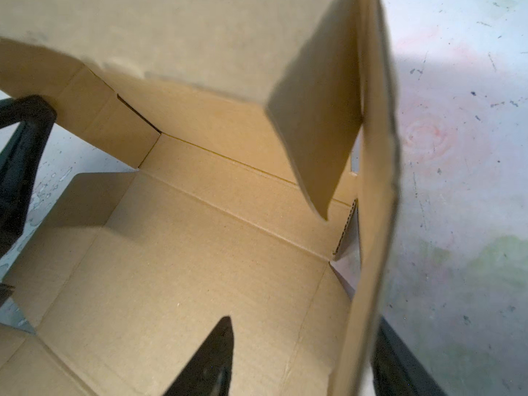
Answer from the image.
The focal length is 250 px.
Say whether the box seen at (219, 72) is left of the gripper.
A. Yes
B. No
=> A. Yes
